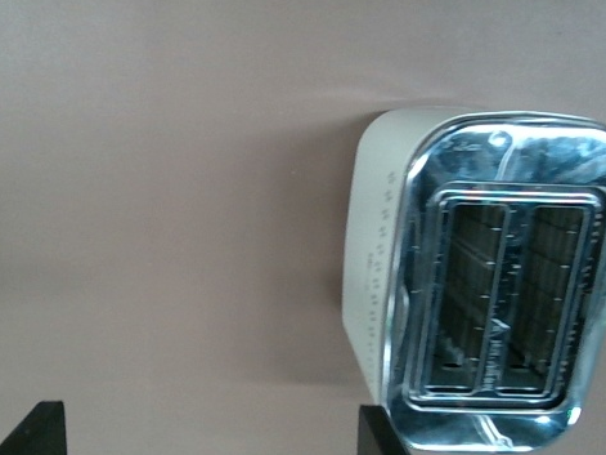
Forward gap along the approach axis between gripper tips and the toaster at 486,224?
190 millimetres.
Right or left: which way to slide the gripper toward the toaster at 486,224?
Right.
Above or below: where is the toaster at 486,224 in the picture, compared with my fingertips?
Above.
